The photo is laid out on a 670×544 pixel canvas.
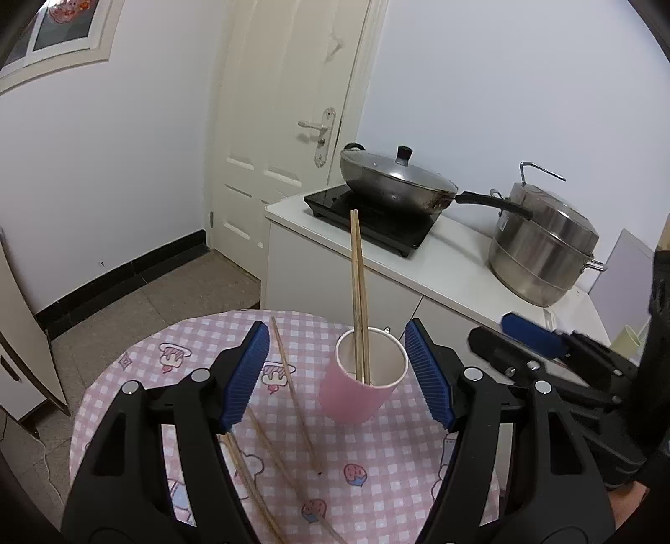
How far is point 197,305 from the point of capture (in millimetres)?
1239

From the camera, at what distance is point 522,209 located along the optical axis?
0.395 m

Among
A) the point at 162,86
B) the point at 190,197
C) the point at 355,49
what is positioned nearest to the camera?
the point at 355,49

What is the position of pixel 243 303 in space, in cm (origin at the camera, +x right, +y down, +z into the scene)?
(-51.3, 24.7, 134.5)

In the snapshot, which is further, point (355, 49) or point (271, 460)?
point (355, 49)

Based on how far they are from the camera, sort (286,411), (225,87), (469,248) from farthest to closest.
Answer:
1. (225,87)
2. (469,248)
3. (286,411)

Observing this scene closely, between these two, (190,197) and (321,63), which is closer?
(321,63)

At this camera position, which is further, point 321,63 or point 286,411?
point 321,63

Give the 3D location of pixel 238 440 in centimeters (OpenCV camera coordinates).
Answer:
(-11.3, 21.0, 22.8)

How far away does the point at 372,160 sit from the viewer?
61.6 cm

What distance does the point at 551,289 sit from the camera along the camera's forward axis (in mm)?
443

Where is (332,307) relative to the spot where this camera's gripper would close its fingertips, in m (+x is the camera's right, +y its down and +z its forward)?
(-0.011, 0.079, 0.460)

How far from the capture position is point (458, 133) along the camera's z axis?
0.716 meters

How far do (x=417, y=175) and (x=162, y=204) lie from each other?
1419 mm

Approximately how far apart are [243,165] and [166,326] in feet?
3.052

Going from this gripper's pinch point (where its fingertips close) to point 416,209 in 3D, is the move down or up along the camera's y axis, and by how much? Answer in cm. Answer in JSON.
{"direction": "up", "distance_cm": 14.5}

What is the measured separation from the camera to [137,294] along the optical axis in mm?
1164

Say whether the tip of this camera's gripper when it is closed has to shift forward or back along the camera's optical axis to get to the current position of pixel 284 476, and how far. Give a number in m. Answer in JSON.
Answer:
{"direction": "forward", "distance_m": 0.073}

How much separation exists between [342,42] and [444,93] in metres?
0.450

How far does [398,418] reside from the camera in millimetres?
293

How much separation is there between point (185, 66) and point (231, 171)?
0.716 meters

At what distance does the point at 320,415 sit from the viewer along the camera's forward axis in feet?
0.926

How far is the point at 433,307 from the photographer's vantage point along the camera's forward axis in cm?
46.3

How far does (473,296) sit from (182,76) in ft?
5.327

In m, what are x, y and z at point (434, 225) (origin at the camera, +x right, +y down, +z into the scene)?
(0.295, -0.099, 0.742)

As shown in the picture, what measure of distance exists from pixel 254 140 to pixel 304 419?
1.238 metres

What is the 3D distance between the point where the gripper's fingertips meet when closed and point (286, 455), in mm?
221
